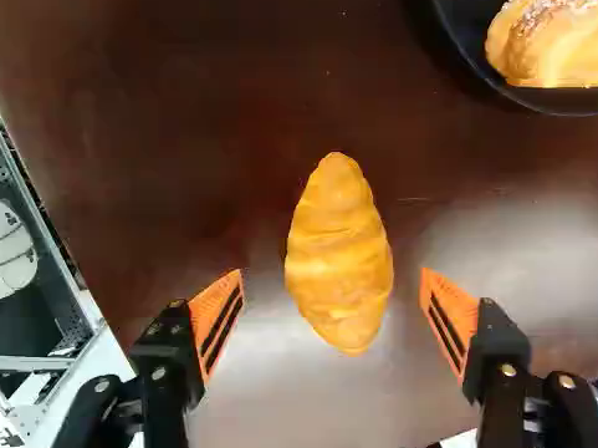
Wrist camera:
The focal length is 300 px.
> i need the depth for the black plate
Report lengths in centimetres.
About 17.3 centimetres.
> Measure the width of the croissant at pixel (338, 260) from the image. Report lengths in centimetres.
Something like 6.1 centimetres.
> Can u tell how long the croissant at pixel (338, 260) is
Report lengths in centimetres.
Looks like 11.8 centimetres.
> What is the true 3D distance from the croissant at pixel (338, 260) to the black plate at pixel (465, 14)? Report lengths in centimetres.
Looks like 16.2 centimetres.
